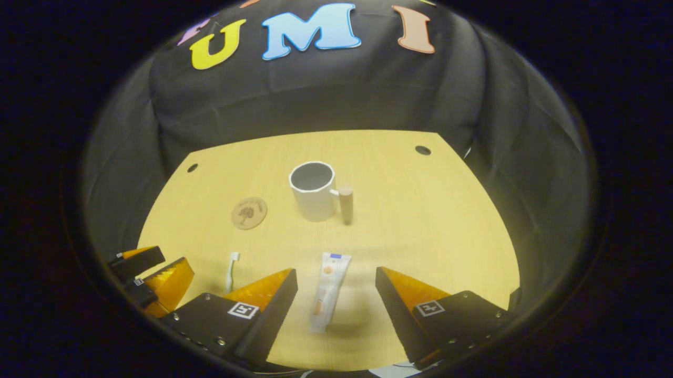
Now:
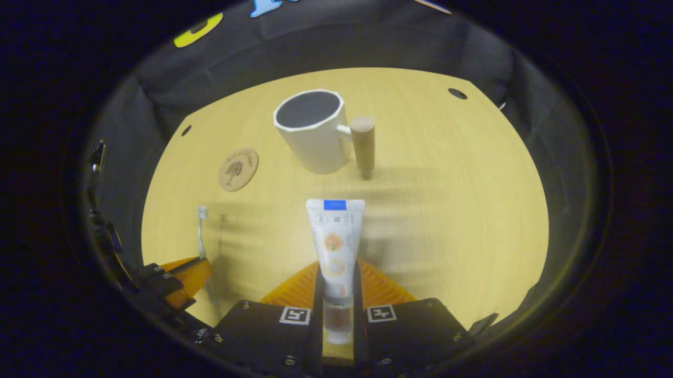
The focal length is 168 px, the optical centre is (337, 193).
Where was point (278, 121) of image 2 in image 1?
[293, 183]
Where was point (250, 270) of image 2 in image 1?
hidden
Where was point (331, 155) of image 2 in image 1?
[325, 208]
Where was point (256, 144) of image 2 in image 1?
[264, 195]
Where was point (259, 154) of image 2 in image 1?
[268, 203]
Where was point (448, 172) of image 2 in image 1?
[408, 216]
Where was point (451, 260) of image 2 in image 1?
[415, 277]
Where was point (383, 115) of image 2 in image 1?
[361, 177]
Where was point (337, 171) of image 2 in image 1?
[327, 220]
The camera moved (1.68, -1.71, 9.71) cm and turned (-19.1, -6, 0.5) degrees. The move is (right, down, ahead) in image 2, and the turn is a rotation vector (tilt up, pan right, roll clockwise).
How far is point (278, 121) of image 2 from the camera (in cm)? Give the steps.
Match in image 1: (293, 183)
Lens distortion: too large to triangulate
Estimated depth ≈ 17.1 cm
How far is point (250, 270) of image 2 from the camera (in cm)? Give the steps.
Match in image 1: hidden, so can't triangulate
Estimated depth ≈ 19.7 cm
